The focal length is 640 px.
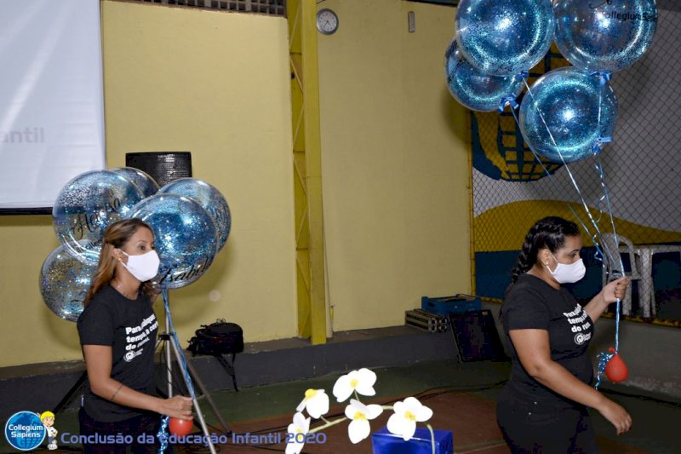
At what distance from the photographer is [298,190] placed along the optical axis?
595 cm

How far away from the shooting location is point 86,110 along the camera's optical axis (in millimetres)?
4828

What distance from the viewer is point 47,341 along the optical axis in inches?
201

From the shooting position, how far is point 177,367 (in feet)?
16.7

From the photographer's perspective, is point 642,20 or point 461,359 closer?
point 642,20

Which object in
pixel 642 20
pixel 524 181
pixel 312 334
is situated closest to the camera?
pixel 642 20

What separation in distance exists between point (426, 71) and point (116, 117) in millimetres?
3119

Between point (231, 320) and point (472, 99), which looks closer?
point (472, 99)

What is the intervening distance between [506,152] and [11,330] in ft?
16.6

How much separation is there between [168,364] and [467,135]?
4509 mm

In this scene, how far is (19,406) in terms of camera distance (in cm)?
462

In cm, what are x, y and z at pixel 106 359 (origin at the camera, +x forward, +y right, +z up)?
(217, -79, -45)

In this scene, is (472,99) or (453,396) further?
(453,396)

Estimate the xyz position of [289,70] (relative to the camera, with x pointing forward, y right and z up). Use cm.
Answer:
(597, -47, 145)

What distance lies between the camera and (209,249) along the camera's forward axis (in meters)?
2.84

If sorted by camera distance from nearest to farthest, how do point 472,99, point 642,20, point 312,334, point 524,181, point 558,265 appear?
1. point 558,265
2. point 642,20
3. point 472,99
4. point 312,334
5. point 524,181

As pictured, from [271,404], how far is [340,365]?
105 centimetres

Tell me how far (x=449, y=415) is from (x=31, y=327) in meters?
3.27

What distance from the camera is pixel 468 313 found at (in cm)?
627

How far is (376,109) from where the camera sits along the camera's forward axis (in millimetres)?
6410

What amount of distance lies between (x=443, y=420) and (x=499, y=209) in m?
3.10

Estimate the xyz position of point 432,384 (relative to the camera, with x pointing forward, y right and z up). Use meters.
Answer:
(5.34, 0.76, -1.31)

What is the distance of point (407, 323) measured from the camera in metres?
6.50
